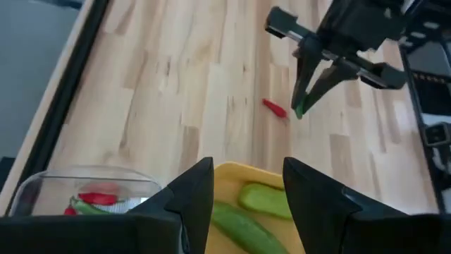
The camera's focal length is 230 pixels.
Distance from the jaw tips to the yellow basket at pixel (x=234, y=173) along the approach axis, in inches? Answer: approximately 8.8 in
In end-effector terms, how much left/right and up/down until the tool tip points at the yellow basket at pixel (x=234, y=173), in inches? Answer: 0.0 in to the left / 5.4 in down
